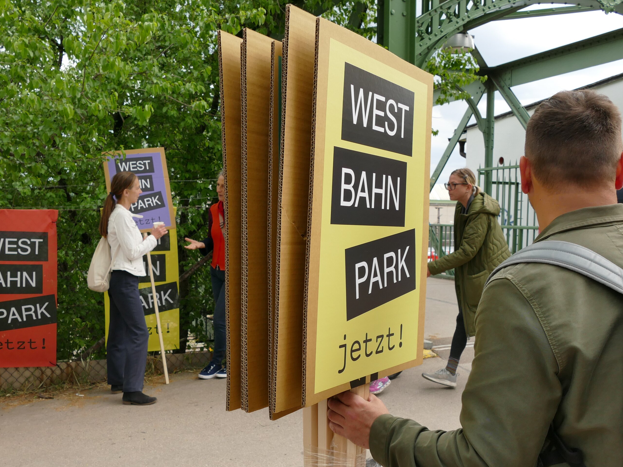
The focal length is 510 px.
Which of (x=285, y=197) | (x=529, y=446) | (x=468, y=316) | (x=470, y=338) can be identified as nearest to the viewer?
(x=529, y=446)

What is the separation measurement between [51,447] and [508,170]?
1122cm

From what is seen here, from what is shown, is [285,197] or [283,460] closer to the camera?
[285,197]

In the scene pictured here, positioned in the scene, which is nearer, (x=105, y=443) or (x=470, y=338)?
(x=105, y=443)

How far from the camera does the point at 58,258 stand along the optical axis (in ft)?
17.2

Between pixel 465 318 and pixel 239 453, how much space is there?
7.09 feet

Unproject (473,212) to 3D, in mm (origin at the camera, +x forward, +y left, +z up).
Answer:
(4394, -1390, 177)

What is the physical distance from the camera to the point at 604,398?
3.02ft

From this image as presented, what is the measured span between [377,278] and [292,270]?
29 centimetres

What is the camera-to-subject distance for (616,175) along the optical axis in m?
1.12

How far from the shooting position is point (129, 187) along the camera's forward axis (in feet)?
13.8

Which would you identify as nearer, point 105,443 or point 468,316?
point 105,443

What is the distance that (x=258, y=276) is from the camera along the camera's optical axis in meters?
1.21

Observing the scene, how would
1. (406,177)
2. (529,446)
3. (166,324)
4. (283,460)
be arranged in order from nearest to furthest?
(529,446), (406,177), (283,460), (166,324)

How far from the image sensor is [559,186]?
1094 millimetres

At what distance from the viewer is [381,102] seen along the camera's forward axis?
1.33m

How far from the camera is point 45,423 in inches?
157

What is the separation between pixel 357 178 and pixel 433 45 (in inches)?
175

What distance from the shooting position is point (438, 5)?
5245 millimetres

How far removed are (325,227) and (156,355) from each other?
15.6 feet

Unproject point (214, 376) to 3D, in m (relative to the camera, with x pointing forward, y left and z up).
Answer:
(5.11, 0.97, -1.43)

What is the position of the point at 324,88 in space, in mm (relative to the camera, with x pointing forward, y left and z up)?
(1129, -29, 319)

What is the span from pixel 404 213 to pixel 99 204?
4447 mm
